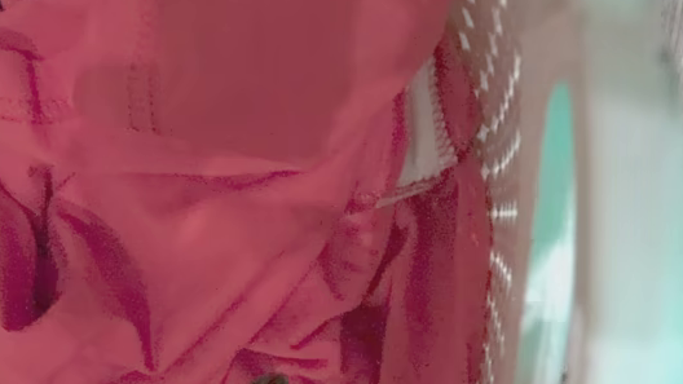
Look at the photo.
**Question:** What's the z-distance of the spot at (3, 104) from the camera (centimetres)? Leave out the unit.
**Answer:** 19.0

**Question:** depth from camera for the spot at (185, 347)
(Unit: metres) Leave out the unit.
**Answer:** 0.178

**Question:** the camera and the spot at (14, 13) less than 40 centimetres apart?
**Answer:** Yep

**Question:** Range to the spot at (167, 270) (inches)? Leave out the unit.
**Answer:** 6.9

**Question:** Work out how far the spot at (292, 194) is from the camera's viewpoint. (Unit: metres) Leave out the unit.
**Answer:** 0.172

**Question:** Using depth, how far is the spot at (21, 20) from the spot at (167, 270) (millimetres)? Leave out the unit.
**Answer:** 80

